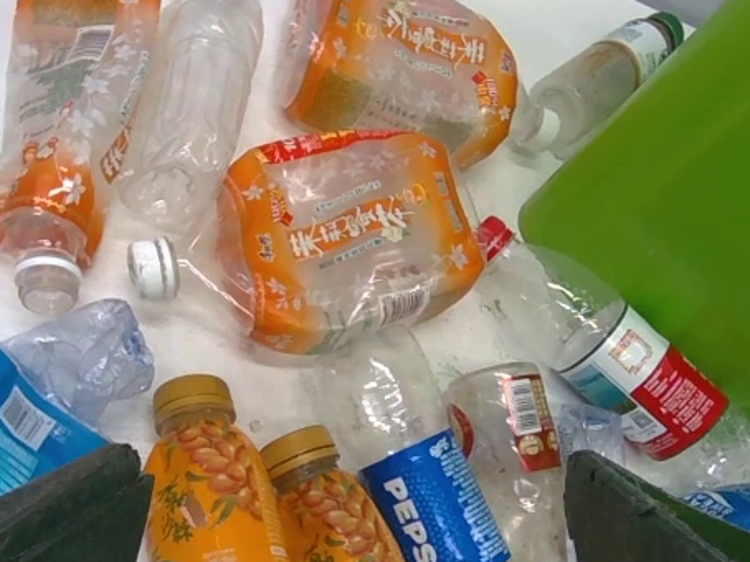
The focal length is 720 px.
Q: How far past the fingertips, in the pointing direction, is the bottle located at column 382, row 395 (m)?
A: 0.155 meters
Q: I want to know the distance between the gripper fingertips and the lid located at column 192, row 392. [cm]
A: 22.4 centimeters
